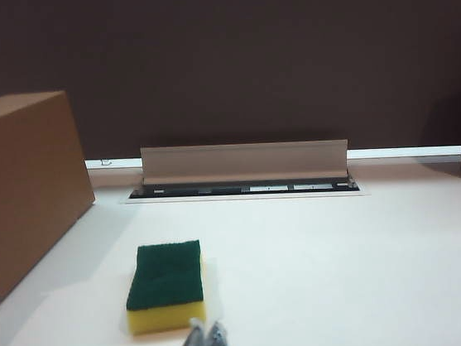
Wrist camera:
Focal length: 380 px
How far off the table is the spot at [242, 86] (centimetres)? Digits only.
15.1
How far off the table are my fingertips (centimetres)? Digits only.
18.9
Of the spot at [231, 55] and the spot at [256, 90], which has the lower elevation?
spot at [256, 90]
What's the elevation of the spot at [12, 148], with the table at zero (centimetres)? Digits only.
14.1
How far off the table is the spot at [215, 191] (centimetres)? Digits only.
0.0
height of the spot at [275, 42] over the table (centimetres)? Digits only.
21.9
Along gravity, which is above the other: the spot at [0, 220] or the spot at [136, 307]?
spot at [0, 220]
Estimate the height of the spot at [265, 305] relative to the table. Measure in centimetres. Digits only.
0.0
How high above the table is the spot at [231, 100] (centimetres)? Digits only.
12.6
